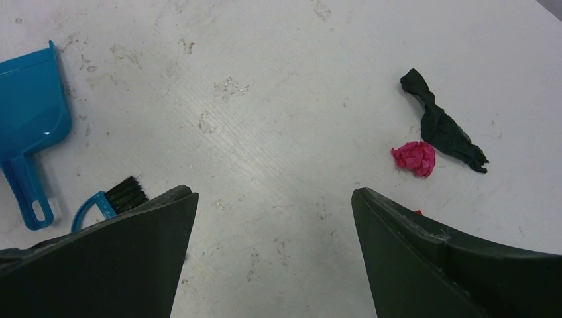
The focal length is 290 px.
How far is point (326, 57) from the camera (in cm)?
32.8
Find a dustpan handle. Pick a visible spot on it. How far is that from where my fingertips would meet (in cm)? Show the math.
Where the fingertips would meet: pixel (273, 193), depth ~ 14.9 cm
Dustpan handle: pixel (18, 168), depth ~ 27.5 cm
Ahead = object depth - fingertip depth = 27.5 - 14.9 = 12.6 cm
Right of the fingertips ~ -24.9 cm
Down from the fingertips ~ -0.9 cm
Distance = sqrt(ahead**2 + right**2 + down**2) = sqrt(12.6**2 + (-24.9)**2 + (-0.9)**2) = 27.9 cm
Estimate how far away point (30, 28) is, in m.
0.31
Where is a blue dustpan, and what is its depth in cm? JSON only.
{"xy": [36, 122], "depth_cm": 29.5}
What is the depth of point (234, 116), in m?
0.31
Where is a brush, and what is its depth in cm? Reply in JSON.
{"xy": [125, 197], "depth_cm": 29.0}
